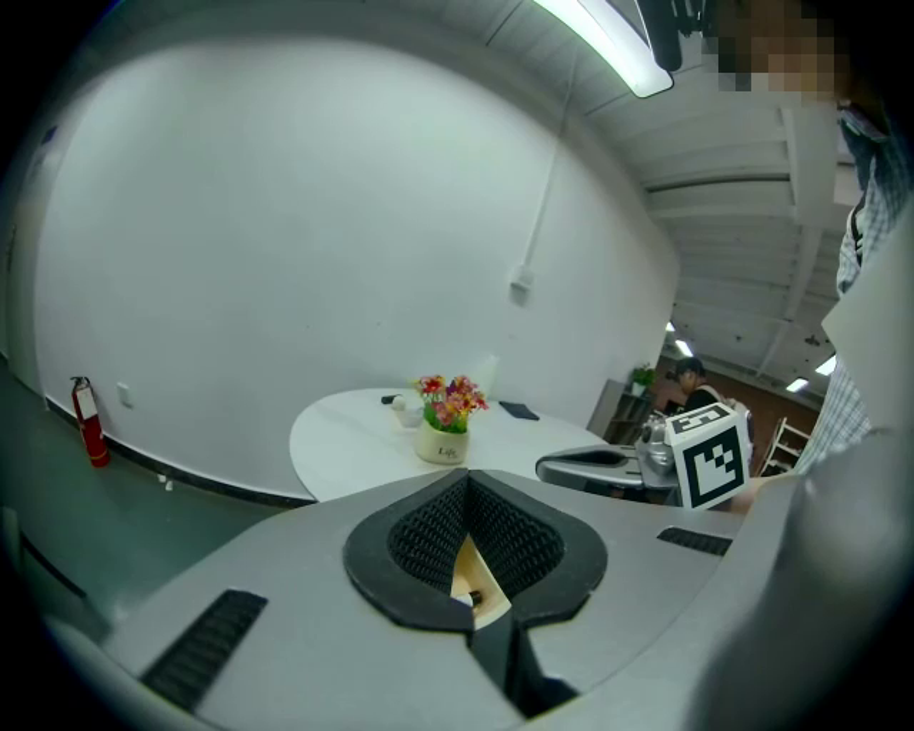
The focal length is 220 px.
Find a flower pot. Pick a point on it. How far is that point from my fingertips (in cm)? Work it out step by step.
Where the fingertips would meet: pixel (476, 464), depth ≈ 11.0 cm
Flower pot: pixel (439, 447), depth ≈ 44.8 cm
Forward = object depth - fingertip depth = 44.8 - 11.0 = 33.8 cm
Right of the fingertips ≈ -5.8 cm
Down from the fingertips ≈ 12.5 cm
Total distance = √(forward² + right² + down²) = √(33.8² + (-5.8)² + 12.5²) = 36.5 cm
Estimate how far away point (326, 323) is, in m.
0.68
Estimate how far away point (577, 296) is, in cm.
108.2
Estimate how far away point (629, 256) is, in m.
1.19
